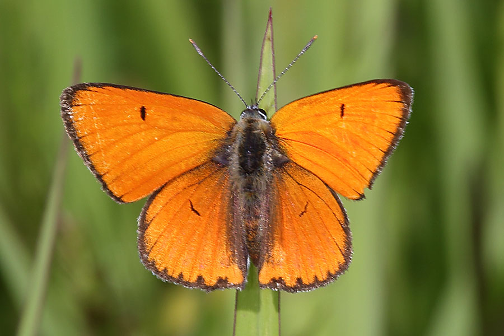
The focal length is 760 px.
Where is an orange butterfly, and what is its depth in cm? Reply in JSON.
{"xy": [239, 177], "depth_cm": 8.1}
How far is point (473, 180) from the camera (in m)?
0.100
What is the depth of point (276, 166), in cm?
8.2
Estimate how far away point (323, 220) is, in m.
0.076
